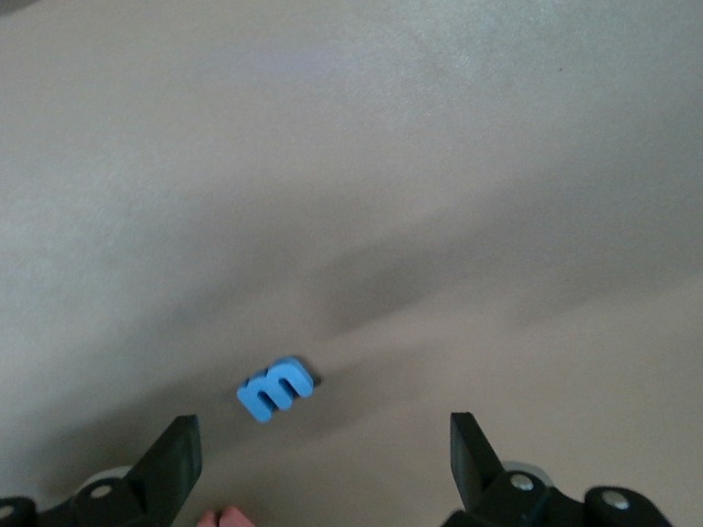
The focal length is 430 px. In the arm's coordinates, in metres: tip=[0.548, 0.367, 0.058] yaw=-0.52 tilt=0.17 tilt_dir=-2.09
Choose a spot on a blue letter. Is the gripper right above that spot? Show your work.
Blue letter: pixel (287, 379)
Going straight down, the gripper lands at: (332, 344)
Gap right in the image ≈ -0.023 m
Gap up in the image ≈ -0.016 m
Image right, in the arm's axes = (cos(yaw), sin(yaw)) = (cos(-0.52), sin(-0.52)) = (0.868, -0.497)
Image up, in the arm's axes = (-sin(yaw), cos(yaw)) = (0.497, 0.868)
Move = gap right · image right + gap up · image up = -0.023 · (0.868, -0.497) + (-0.016) · (0.497, 0.868) = (-0.028, -0.002) m
New position = tip + move = (0.548, 0.367) + (-0.028, -0.002) = (0.520, 0.365) m
Distance to move = √((-0.028)² + (-0.002)²) = 0.028 m
Lined up (within 0.02 m)? 0.028 ≥ 0.02, so no
